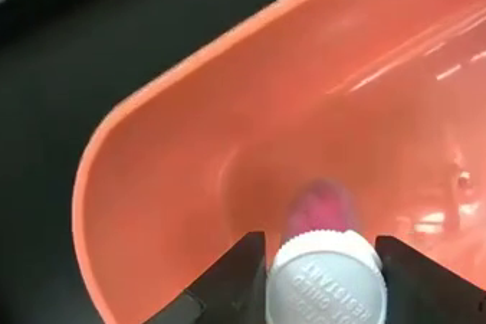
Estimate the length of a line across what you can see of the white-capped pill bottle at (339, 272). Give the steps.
True size ≈ 2.2 cm
Edge pixels: (269, 272), (381, 272)
Size in the image = 381 - 269 = 112 px
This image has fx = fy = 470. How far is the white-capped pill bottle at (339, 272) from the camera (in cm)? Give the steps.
Depth = focal length * true size / size in the image = 470 * 2.2 / 112 = 9.2 cm
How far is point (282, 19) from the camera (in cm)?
10.1
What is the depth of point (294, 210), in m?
0.177
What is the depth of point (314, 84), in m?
0.165
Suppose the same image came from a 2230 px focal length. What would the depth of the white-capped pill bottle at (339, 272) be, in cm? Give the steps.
Depth = focal length * true size / size in the image = 2230 * 2.2 / 112 = 43.8 cm
